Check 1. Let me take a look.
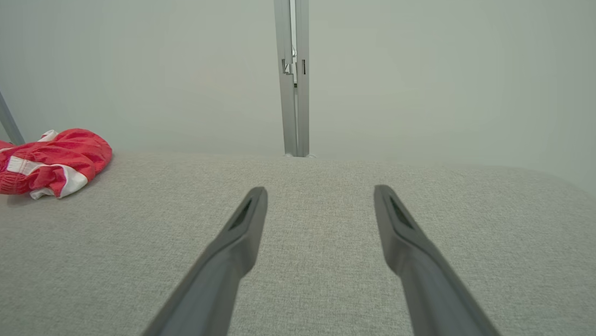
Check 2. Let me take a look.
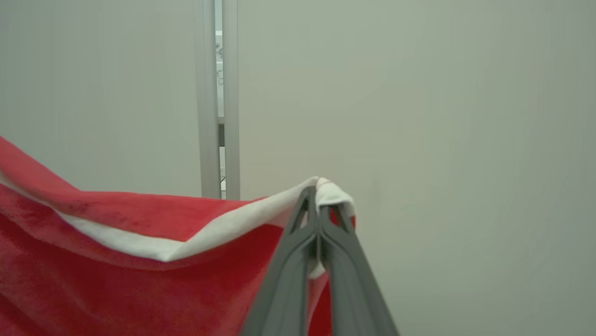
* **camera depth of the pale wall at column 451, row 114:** 0.549 meters
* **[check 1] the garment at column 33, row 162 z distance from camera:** 0.370 meters
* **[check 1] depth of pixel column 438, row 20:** 0.594 meters
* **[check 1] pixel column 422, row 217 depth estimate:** 0.311 meters
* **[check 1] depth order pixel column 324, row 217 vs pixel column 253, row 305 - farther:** Pixel column 324, row 217
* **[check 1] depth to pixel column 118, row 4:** 0.701 meters
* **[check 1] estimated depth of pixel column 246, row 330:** 0.204 meters
